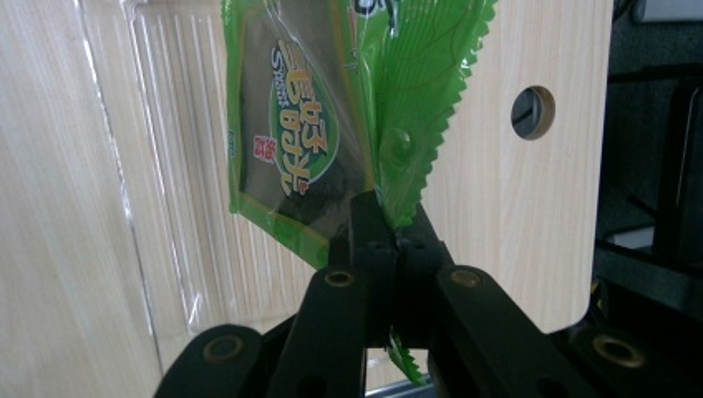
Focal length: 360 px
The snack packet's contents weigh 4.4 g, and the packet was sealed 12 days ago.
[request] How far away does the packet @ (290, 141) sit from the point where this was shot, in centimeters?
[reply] 13.0
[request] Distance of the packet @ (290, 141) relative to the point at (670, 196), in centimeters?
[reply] 95.4
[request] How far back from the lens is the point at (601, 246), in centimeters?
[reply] 102.1
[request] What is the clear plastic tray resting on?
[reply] A light wooden table
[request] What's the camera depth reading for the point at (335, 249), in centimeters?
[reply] 9.2
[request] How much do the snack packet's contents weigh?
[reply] The snack packet's contents weigh 4.4 g.
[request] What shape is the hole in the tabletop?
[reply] Round
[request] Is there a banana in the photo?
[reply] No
